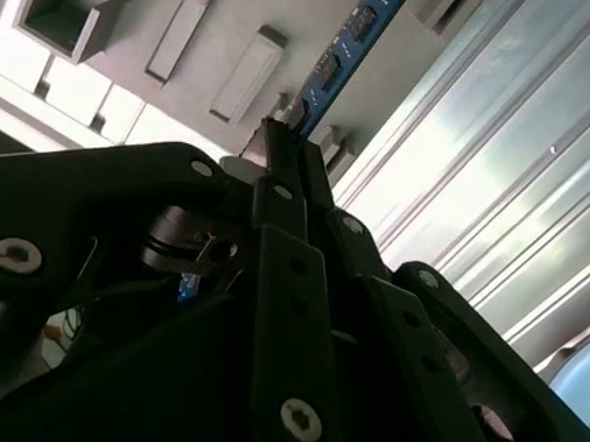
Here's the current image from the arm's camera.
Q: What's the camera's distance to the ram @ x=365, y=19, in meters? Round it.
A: 0.15
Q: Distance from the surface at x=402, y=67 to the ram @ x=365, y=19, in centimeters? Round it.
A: 16
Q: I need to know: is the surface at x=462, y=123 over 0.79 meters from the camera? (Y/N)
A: N
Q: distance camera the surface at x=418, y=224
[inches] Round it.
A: 14
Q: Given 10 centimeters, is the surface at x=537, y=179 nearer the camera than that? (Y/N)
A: N
